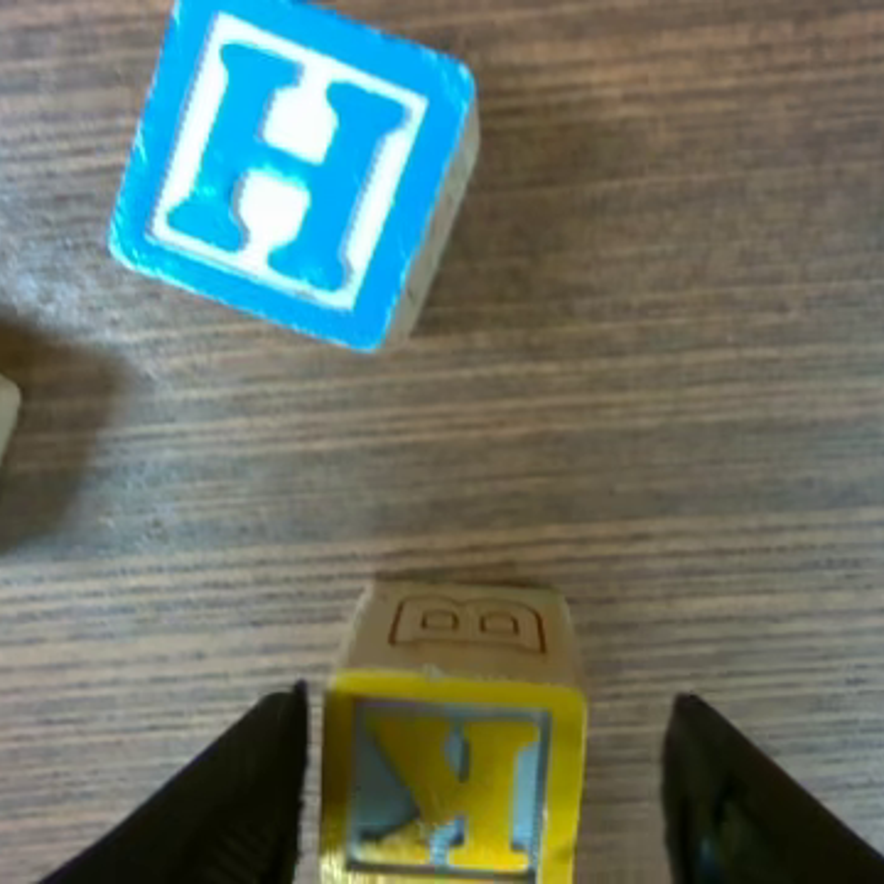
What is the separation between the fingertips and the yellow-faced cube at (443, 735)? Reply in plain English. The fingertips are 0.9 cm from the yellow-faced cube at (443, 735).
